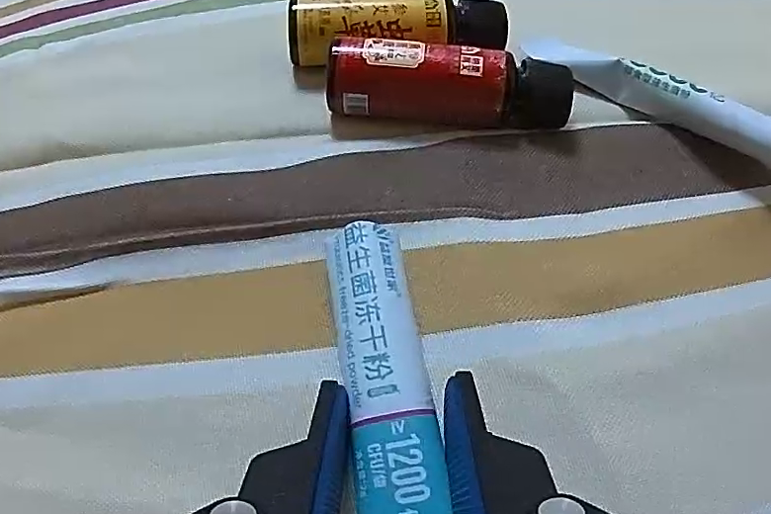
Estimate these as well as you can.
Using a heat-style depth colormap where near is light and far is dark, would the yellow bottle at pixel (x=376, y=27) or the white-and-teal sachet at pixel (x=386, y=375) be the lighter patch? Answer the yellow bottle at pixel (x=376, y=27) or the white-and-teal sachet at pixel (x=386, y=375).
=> the white-and-teal sachet
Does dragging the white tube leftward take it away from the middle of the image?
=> no
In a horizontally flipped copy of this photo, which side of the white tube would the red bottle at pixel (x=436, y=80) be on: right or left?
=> right
